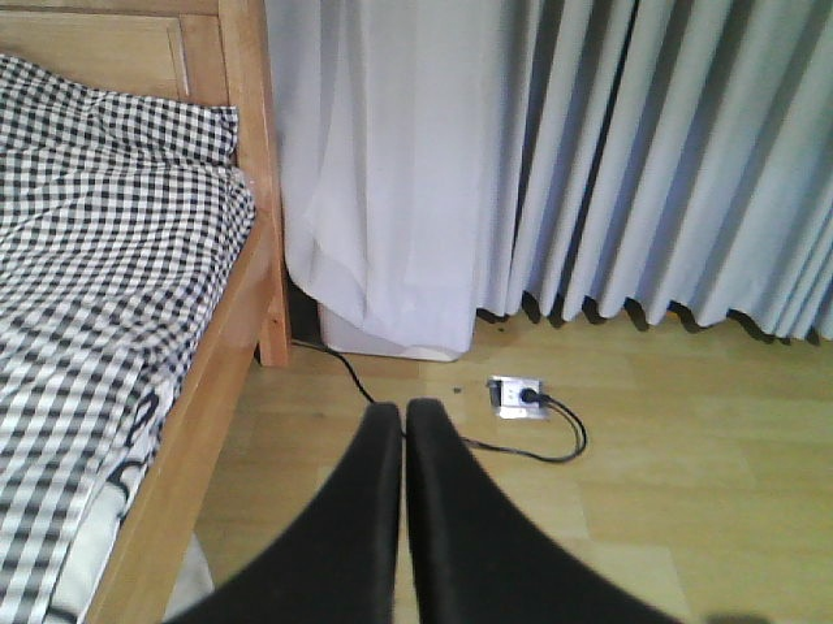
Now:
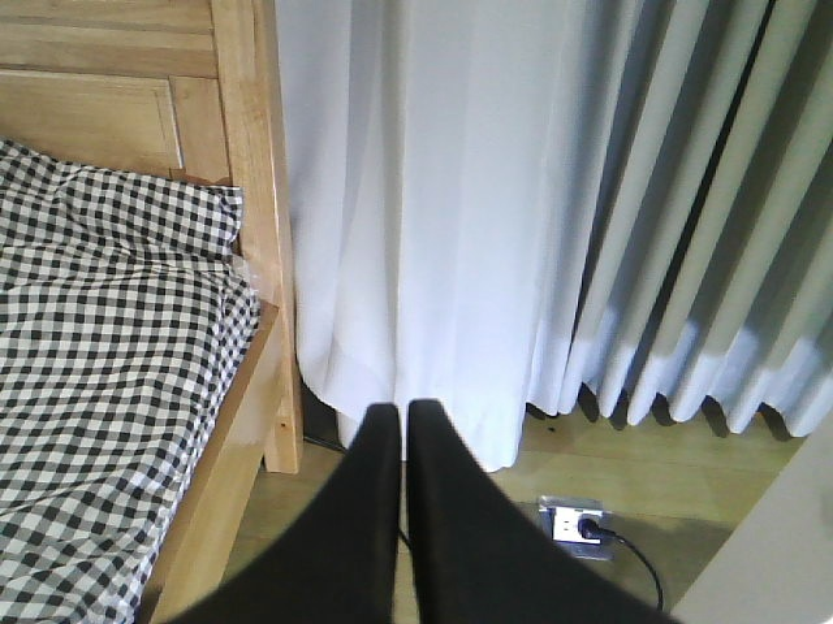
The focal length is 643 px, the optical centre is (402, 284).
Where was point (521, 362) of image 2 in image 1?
[469, 258]
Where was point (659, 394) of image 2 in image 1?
[587, 297]
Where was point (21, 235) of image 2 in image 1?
[66, 141]
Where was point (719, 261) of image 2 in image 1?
[629, 176]
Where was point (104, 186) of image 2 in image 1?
[128, 106]
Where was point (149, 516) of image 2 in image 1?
[190, 314]
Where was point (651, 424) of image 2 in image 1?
[583, 322]
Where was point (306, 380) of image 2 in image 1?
[293, 278]
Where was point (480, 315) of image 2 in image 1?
[435, 218]
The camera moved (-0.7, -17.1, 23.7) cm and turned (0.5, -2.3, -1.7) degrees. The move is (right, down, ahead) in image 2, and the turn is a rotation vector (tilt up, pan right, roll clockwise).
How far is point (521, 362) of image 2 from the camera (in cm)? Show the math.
Match in image 1: (469, 258)
Lens distortion: small
With the camera's turn undone = (469, 258) rotated by (-0.5, 2.3, 1.7) degrees = (496, 266)
Shift in y = 266 - 362 = -96 px
Pixels from centre = 266 - 284 = -18 px
Depth = (focal length * move down - pixels from centre * move ahead) / shift = (643 * (-17.1) - (-18) * 23.7) / (-96) = (-10995.3 - (-426.6)) / (-96) = -10568.7 / (-96) = 110.1 cm
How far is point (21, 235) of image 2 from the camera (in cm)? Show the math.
Match in image 1: (66, 141)
Lens distortion: small
With the camera's turn undone = (66, 141) rotated by (-0.5, 2.3, 1.7) degrees = (103, 140)
Shift in y = 140 - 235 = -95 px
Pixels from centre = 140 - 284 = -144 px
Depth = (focal length * move down - pixels from centre * move ahead) / shift = (643 * (-17.1) - (-144) * 23.7) / (-95) = (-10995.3 - (-3412.8)) / (-95) = -7582.5 / (-95) = 79.8 cm
